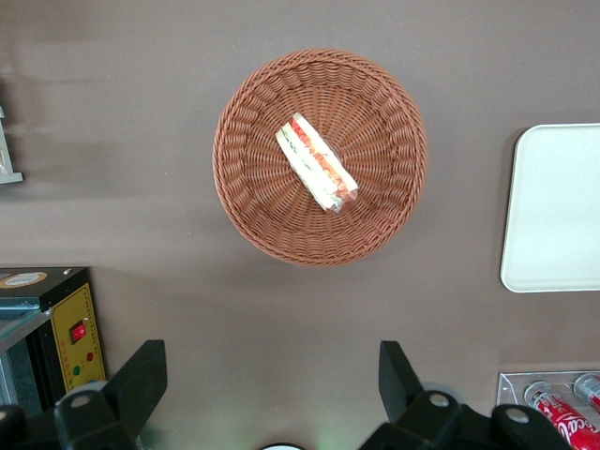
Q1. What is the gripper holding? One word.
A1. Nothing

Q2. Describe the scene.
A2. A grey surface is seen from above, with a wrapped sandwich in a round woven basket near the top middle and a pale rectangular tray at the right. A black and yellow machine with a red switch sits at the lower left, and red drink containers lie in a clear holder at the lower right. Black gripper parts show along the bottom edge.

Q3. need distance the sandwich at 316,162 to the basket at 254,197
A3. 0.134 m.

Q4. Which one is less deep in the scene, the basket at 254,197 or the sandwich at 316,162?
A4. The sandwich.

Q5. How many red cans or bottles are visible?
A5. There are two, both at the lower right.

